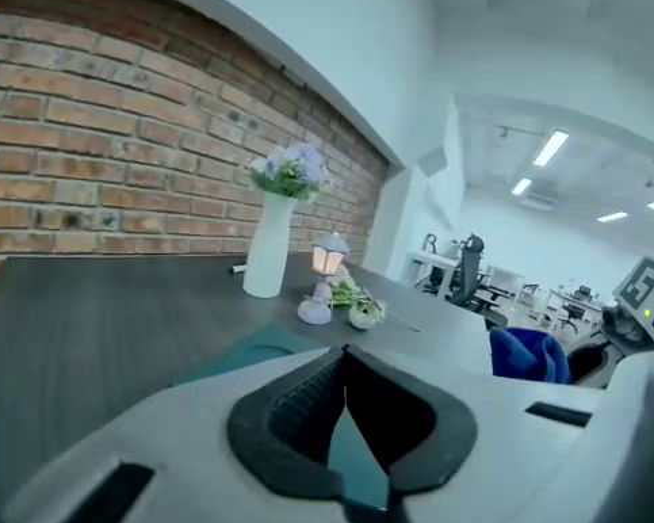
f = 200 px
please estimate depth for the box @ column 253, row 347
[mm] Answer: 219mm
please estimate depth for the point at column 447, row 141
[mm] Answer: 1212mm
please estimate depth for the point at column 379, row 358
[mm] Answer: 97mm
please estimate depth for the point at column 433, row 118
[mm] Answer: 1141mm
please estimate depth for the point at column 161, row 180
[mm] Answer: 434mm
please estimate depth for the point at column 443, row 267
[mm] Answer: 2423mm
